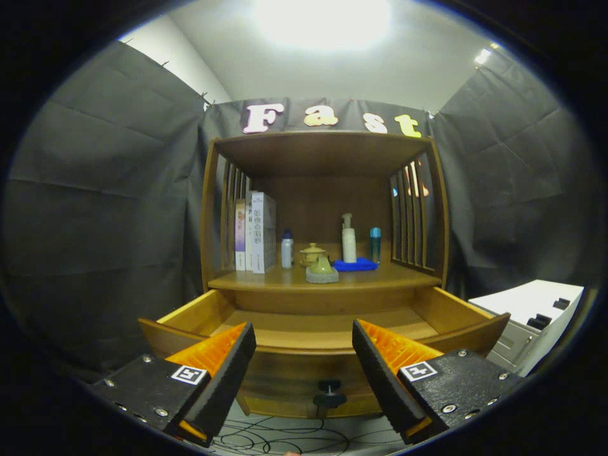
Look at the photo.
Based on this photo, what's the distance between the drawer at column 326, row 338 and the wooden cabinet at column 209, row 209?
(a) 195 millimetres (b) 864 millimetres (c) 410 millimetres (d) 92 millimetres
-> (c) 410 millimetres
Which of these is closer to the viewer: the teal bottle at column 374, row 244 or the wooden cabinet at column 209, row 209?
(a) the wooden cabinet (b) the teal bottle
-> (a) the wooden cabinet
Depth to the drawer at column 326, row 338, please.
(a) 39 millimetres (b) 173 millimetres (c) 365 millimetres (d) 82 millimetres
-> (c) 365 millimetres
